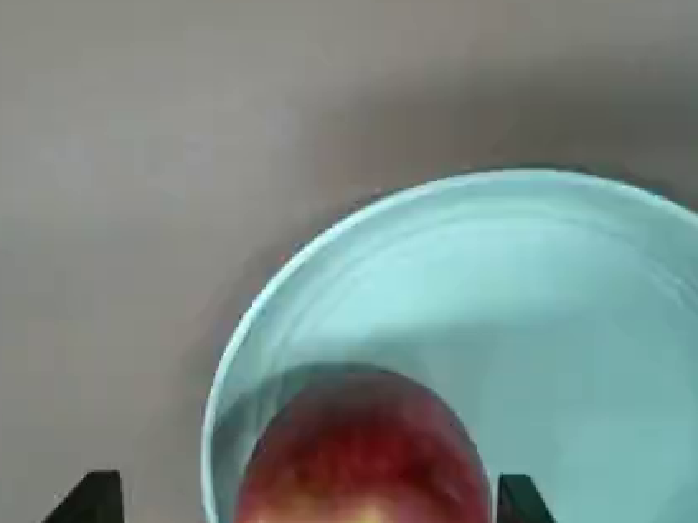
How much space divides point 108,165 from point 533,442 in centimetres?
18.1

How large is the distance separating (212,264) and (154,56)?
0.244 feet

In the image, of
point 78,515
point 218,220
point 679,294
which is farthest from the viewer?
point 218,220

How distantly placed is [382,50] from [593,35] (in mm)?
68

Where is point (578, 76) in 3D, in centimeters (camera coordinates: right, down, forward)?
(7.5, -6.0, 21.0)

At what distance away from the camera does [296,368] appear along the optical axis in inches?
8.82

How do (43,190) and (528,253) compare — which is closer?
(528,253)

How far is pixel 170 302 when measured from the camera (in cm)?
23.5

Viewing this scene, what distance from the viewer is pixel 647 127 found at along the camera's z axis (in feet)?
0.69

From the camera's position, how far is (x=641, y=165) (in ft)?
0.70

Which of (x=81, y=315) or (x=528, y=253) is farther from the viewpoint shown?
(x=81, y=315)

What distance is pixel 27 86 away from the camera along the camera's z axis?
0.23 metres

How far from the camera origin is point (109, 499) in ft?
0.43

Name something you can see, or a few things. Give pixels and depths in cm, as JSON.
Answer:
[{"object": "green plate", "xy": [608, 350], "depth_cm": 21.7}]

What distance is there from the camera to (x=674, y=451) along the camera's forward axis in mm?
221

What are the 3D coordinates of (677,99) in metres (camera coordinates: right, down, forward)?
(0.107, -0.053, 0.209)

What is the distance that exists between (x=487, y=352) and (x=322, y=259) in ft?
0.21

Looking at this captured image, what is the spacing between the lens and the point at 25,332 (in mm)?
242
